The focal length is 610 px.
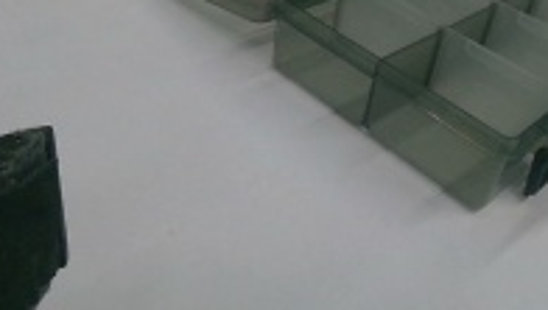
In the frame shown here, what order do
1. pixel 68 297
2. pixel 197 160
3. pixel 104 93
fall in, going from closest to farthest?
pixel 68 297
pixel 197 160
pixel 104 93

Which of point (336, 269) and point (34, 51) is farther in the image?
point (34, 51)

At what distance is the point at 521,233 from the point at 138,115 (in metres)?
0.170

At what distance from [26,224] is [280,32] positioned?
0.229 m

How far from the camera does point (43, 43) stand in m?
0.306

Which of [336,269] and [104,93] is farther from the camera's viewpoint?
[104,93]

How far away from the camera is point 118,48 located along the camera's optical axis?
0.309 metres

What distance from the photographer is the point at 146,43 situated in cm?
31.5

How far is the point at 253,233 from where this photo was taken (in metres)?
0.232

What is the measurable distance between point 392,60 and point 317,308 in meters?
0.111

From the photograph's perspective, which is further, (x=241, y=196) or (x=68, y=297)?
(x=241, y=196)

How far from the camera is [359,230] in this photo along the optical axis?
0.238 m

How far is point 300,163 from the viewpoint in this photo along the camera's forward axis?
0.857 feet

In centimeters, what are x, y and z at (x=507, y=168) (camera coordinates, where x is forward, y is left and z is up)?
(23.6, -9.2, -0.5)

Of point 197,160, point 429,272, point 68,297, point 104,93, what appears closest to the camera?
point 68,297

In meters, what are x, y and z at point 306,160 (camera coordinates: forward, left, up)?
(0.264, -0.014, -0.002)

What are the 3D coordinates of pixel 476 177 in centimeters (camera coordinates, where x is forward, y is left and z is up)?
(24.1, -8.1, -0.9)

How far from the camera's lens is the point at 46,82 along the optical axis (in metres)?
0.284

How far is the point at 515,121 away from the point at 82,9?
0.232m

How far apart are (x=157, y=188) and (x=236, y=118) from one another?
0.054m

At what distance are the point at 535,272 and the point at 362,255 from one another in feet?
0.223

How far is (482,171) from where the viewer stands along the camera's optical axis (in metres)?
0.237

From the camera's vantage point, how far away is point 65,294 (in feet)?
0.680
